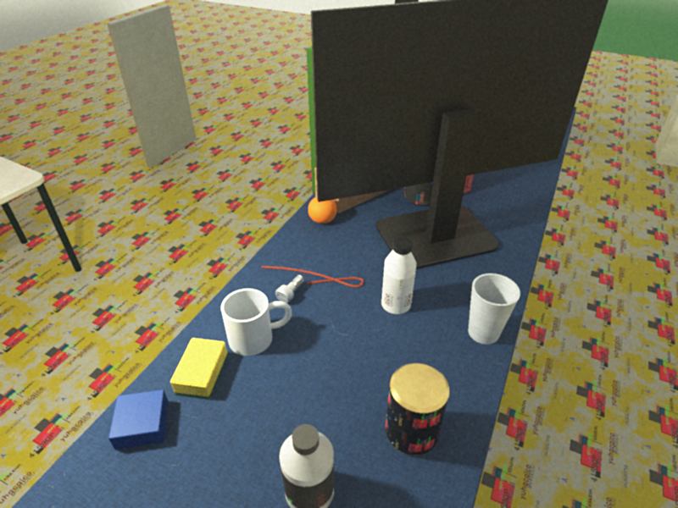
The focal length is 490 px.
Checking: how far is the sponge at <199, 368> from my camera right now? In cm, please. Just the number. -> 72.4
Along the viewing direction, how far away is the cup at <489, 313>? In cm, please. Just the number. -> 74.8
How far off is the can at <416, 408> from whoever took this picture? In cm, please. Just the number. -> 58.7
Along the viewing direction, how far away is point <430, 158>? In cm, please. Just the number. -> 89.3
Tell me: point <427, 193> or point <215, 367>, which is nearer the camera? -> point <215, 367>
distance from the cup at <489, 313> to the can at <416, 408>? In cm, please. Just the number. -> 23.2
Find the distance between point <215, 367> and the sponge at <199, 368>. In cm, please. Just the number. -> 2.3
If you measured straight from point <158, 398> to point <415, 191> with a ruler, what would you get? In cm, please. Just the number. -> 68.1
